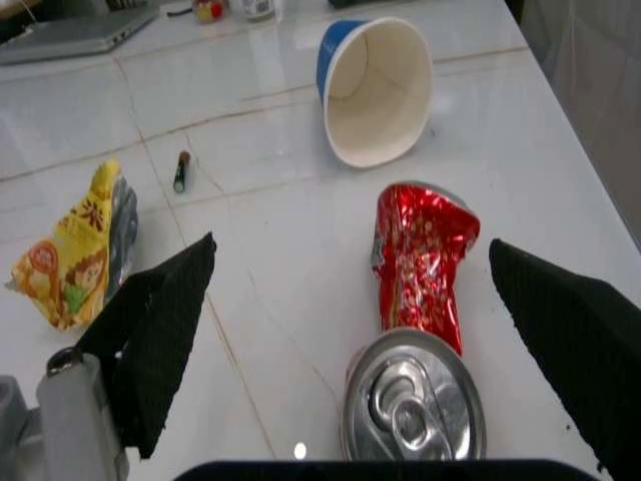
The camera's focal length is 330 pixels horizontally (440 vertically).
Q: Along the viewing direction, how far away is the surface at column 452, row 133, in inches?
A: 11.2 in
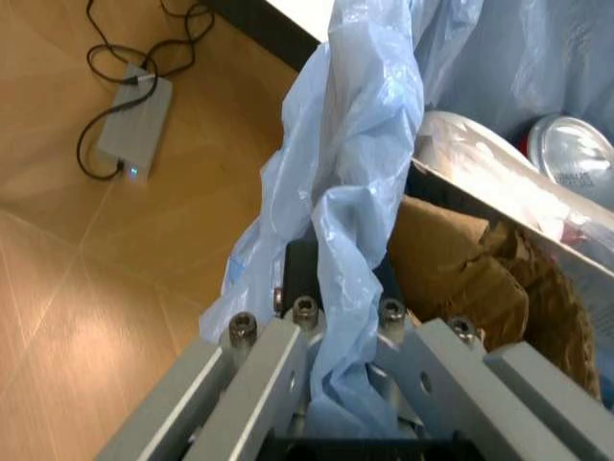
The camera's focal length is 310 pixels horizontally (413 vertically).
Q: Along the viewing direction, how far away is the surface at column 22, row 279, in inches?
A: 29.3 in
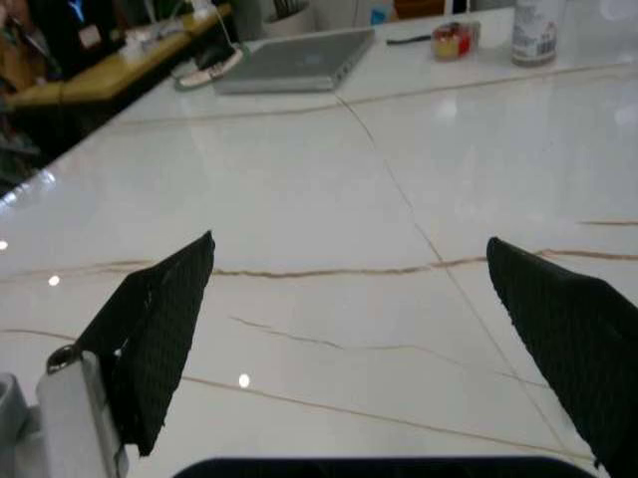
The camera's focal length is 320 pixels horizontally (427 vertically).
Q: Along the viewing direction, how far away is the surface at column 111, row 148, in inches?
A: 27.5 in
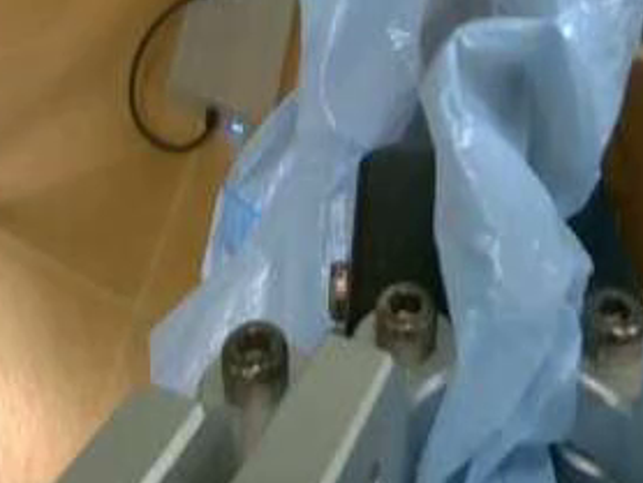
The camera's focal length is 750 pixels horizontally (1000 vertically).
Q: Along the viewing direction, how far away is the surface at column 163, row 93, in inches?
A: 38.9 in
